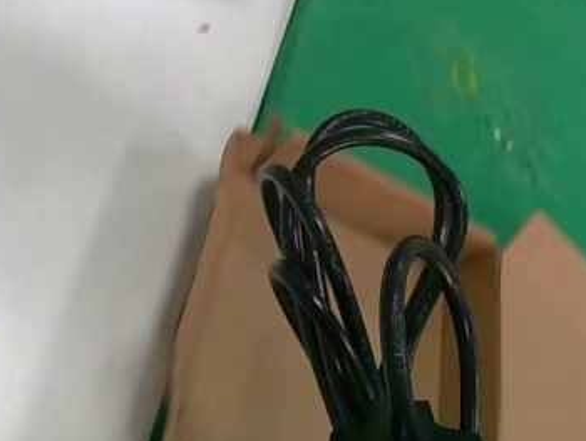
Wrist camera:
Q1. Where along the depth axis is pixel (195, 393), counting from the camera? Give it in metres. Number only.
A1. 0.359

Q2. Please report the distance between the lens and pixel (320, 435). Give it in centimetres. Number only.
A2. 38.7

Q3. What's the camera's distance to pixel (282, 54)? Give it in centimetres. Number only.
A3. 49.6

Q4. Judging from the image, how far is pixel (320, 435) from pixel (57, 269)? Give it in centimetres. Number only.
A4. 17.3

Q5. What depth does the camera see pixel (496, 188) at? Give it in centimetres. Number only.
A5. 56.3

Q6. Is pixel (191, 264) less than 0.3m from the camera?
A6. no

